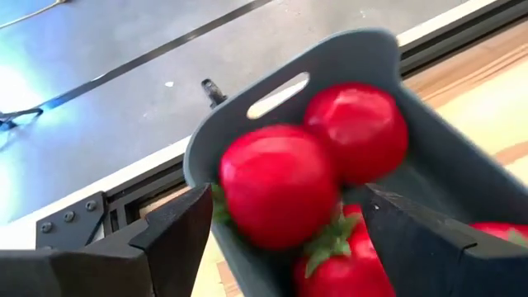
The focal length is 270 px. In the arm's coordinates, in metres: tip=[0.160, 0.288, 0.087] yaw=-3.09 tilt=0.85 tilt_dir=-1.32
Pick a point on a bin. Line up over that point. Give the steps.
Bin: pixel (272, 74)
Spot straight below the gripper: (299, 215)
Offset right in the image: about -0.009 m
Offset up in the image: about 0.080 m
Image right, in the arm's axes = (cos(yaw), sin(yaw)) = (cos(-3.09), sin(-3.09)) = (-0.999, -0.052)
Image up, in the arm's axes = (-sin(yaw), cos(yaw)) = (0.052, -0.999)
Move = offset right * image right + offset up * image up = -0.009 * (-0.999, -0.052) + 0.080 * (0.052, -0.999) = (0.013, -0.079) m
Goal = tip + move = (0.160, 0.288) + (0.013, -0.079) = (0.173, 0.209) m
Distance to move = sqrt(0.013^2 + (-0.079)^2) = 0.080 m
Lined up already (within 0.02 m)? 0.080 >= 0.02, so no
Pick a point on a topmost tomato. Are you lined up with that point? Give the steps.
Topmost tomato: pixel (276, 186)
Spot straight below the gripper: (299, 215)
Offset right in the image: about -0.009 m
Offset up in the image: about 0.013 m
Image right, in the arm's axes = (cos(yaw), sin(yaw)) = (cos(-3.09), sin(-3.09)) = (-0.999, -0.052)
Image up, in the arm's axes = (-sin(yaw), cos(yaw)) = (0.052, -0.999)
Move = offset right * image right + offset up * image up = -0.009 * (-0.999, -0.052) + 0.013 * (0.052, -0.999) = (0.010, -0.013) m
Goal = tip + move = (0.160, 0.288) + (0.010, -0.013) = (0.170, 0.275) m
Distance to move = sqrt(0.010^2 + (-0.013)^2) = 0.016 m
Lined up (within 0.02 m)? 0.016 < 0.02, so yes
